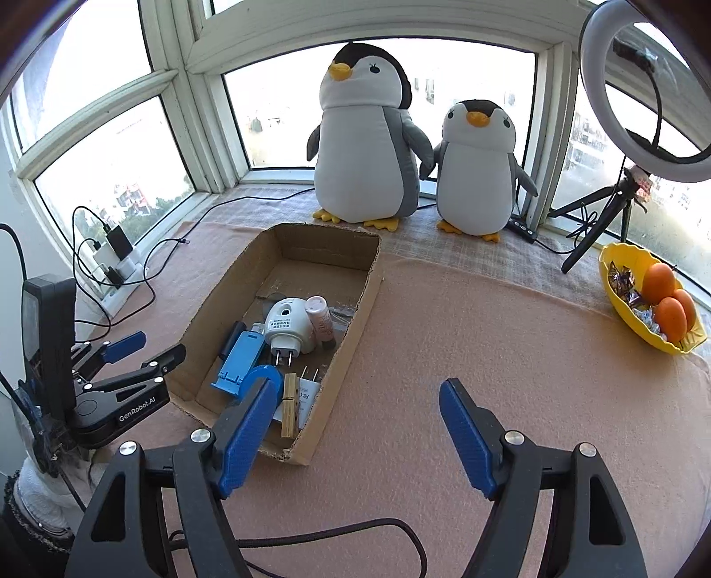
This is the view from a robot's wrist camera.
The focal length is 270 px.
Does point <402, 459> lie beyond 30 cm of the camera? Answer in JSON.
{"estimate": false}
Point <517, 123> nearer to the lens than point <538, 398>? Answer in JSON.
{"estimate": false}
Let me know the depth of point <133, 406>. In cm, please. Answer in JSON.
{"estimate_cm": 12.6}
Let me know the depth of point <245, 284>. In cm, please. Answer in JSON.
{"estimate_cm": 33.8}
dist point <402, 459> to point <544, 175> in cm? Answer in JSON.
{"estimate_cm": 44.0}
How far from point <517, 123> is point <538, 398> in cm? Answer in JSON.
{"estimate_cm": 41.2}
What is the distance between the camera and point <544, 175> in cm? Answer in JSON.
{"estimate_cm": 32.0}
